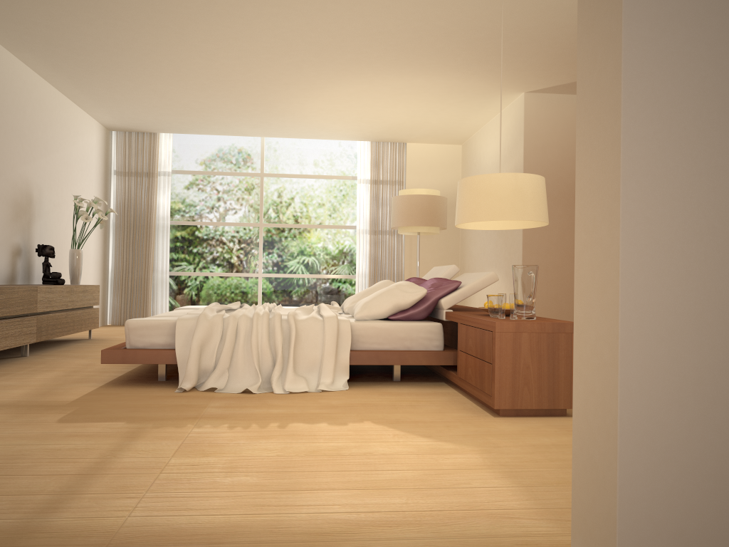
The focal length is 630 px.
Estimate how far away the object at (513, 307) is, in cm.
379.1
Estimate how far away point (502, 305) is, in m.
3.850
